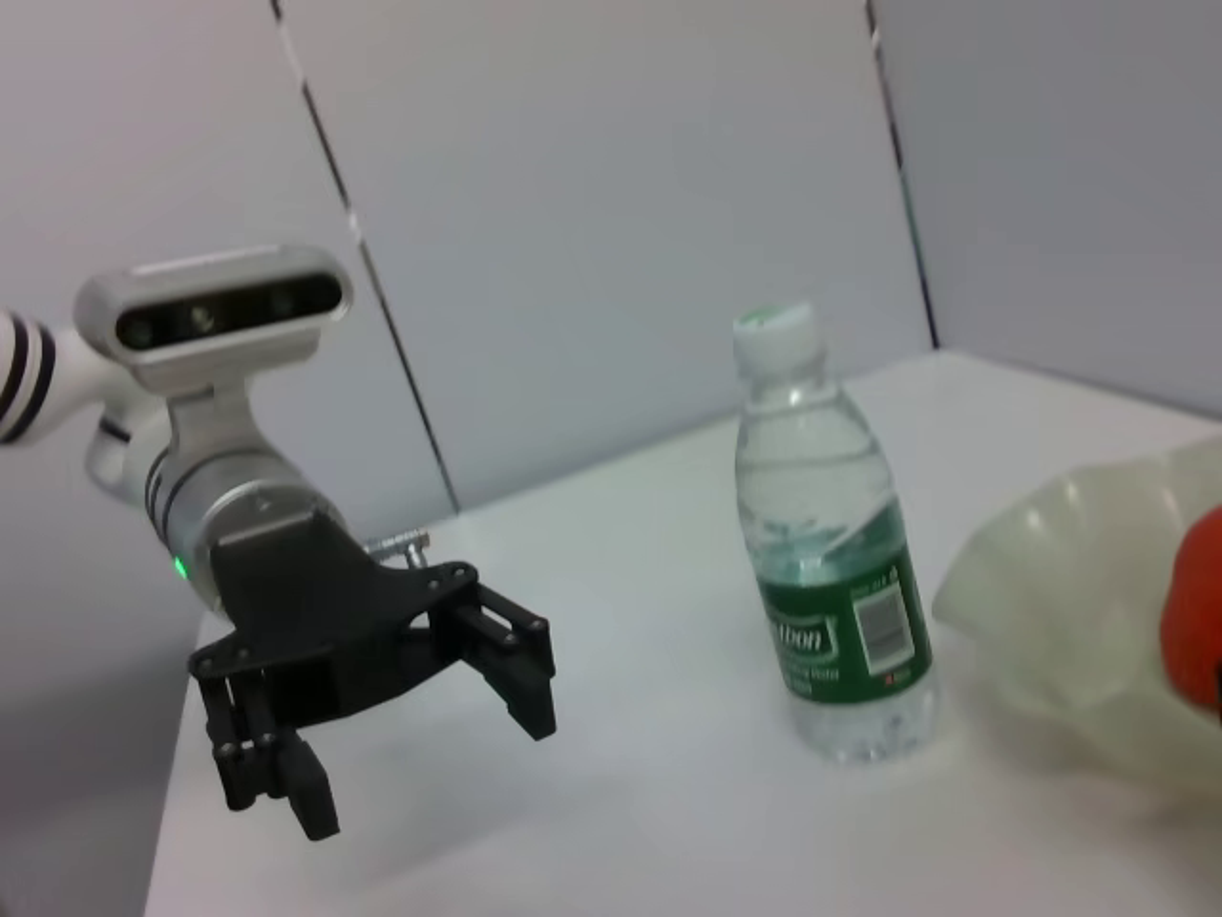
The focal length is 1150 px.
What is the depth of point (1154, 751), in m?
0.374
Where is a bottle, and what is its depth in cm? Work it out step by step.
Location: (833, 572)
Edges: (769, 313), (881, 759)
Size in pixels = √((881 − 769)² + (759 − 313)²) = 460 px
True size ≈ 17.9 cm
Distance from the camera = focal length × true size ÷ size in pixels = 1150 × 17.9 ÷ 460 = 44.8 cm
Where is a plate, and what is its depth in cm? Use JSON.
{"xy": [1089, 612], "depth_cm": 47.8}
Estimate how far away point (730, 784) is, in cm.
46.1
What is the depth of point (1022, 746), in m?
0.435
